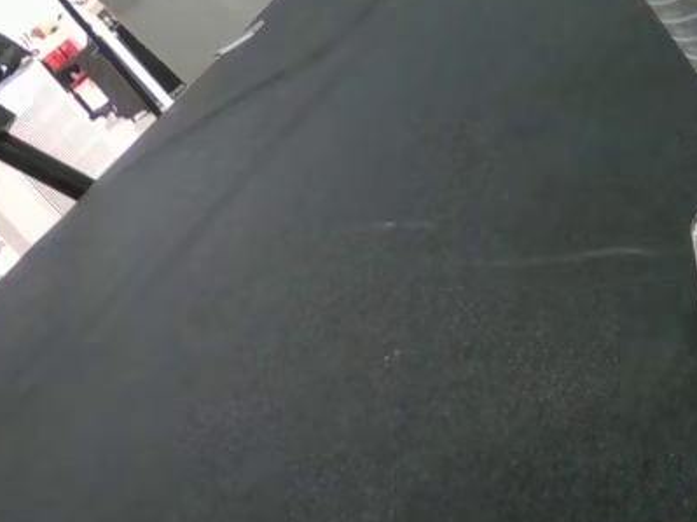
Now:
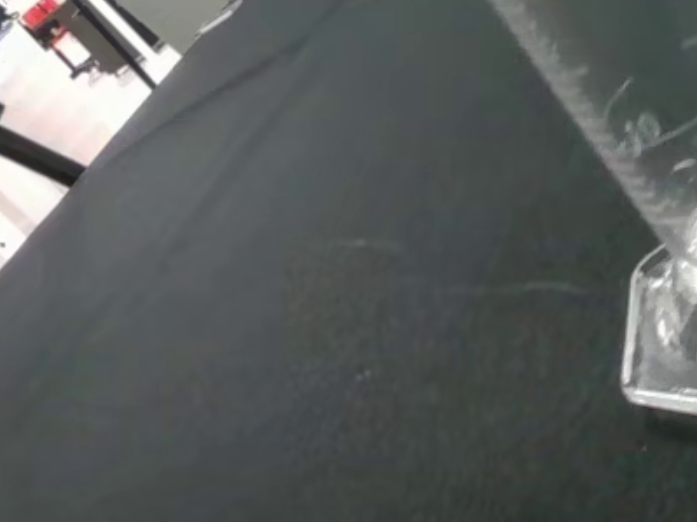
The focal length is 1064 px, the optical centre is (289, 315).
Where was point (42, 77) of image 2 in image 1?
[60, 115]
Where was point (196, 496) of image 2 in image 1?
[194, 489]
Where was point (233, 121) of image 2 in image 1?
[251, 124]
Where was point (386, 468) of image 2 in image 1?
[420, 452]
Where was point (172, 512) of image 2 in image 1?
[166, 507]
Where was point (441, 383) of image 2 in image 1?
[485, 358]
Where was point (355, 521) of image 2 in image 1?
[381, 510]
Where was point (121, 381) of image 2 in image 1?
[118, 376]
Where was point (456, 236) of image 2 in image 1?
[501, 210]
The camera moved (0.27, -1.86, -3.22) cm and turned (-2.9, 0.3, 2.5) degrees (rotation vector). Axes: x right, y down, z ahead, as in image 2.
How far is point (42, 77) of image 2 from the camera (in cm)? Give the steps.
Same point in image 1: (60, 115)
Lens distortion: small
Without the rotation = (60, 115) rotated by (2.9, -0.3, -2.5) degrees = (42, 69)
Shift in y = 69 − 77 = -8 px, too small to triangulate
Estimated depth ≈ 294.8 cm
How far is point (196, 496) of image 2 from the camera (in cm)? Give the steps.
Same point in image 1: (194, 489)
Lens distortion: small
Without the rotation = (194, 489) rotated by (2.9, -0.3, -2.5) degrees = (196, 438)
Shift in y = 438 − 496 = -58 px
Pixels from centre = 438 − 315 = 123 px
Depth = (focal length × move down − pixels from centre × move ahead) / shift = (1064 × (-1.86) − 123 × (-3.22)) / (-58) = (-1979.04 − (-396.06)) / (-58) = -1582.98 / (-58) = 27.3 cm
